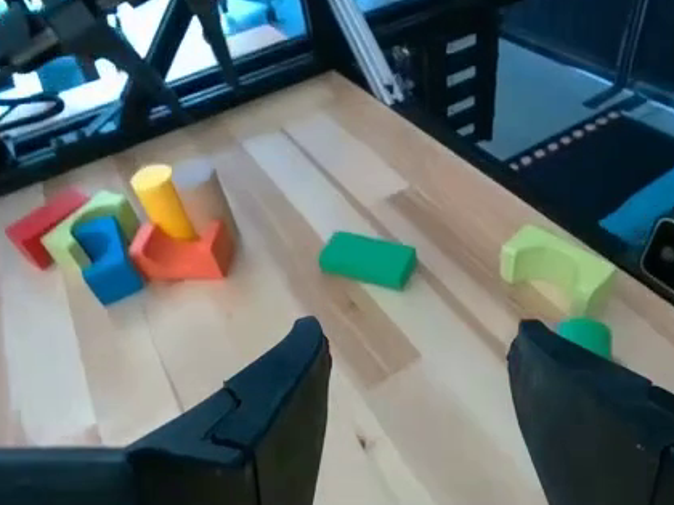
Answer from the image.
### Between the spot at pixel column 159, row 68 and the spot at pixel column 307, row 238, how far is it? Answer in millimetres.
roughly 237mm

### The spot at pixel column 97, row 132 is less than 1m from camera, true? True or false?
true

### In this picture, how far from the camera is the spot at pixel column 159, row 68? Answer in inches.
roughly 19.3in

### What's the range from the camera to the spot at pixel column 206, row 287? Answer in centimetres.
roughly 36.7cm

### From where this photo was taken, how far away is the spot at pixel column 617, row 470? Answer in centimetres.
roughly 6.5cm

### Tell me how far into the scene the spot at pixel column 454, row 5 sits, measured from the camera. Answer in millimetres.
roughly 604mm

